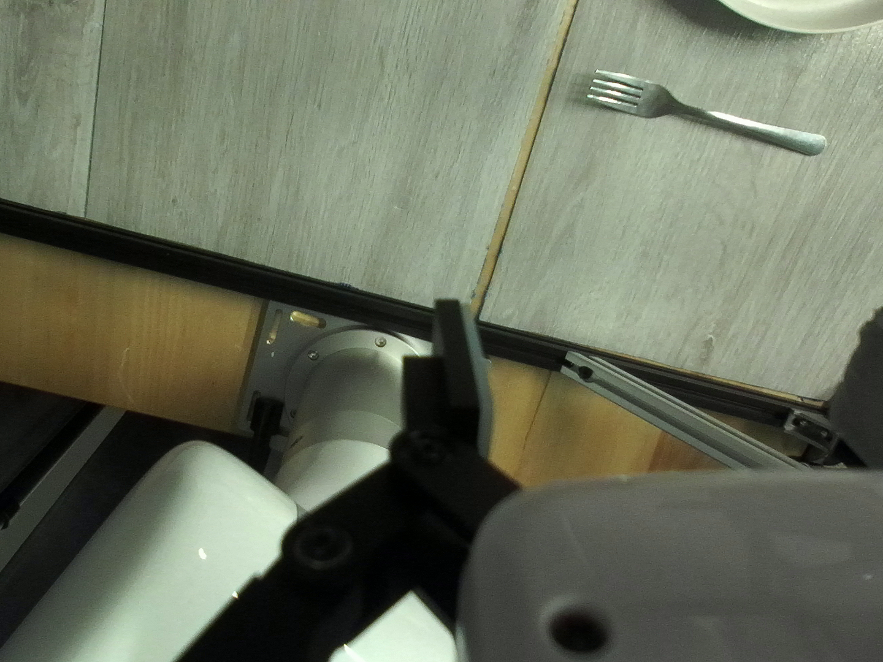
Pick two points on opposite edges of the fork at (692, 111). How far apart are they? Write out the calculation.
Physical span ~ 17.4 cm
Endpoints: (592, 84), (824, 147)
Span in the image = sqrt((824 - 592)**2 + (147 - 84)**2) = 240 px
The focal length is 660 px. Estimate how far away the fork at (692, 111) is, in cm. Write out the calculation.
Depth = focal length * physical span / span in the image = 660 * 17.4 / 240 = 47.8 cm
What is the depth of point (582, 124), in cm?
47.4
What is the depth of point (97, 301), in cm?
53.2
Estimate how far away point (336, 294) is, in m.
0.516
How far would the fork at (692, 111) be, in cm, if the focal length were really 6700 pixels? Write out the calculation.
Depth = focal length * physical span / span in the image = 6700 * 17.4 / 240 = 485.7 cm
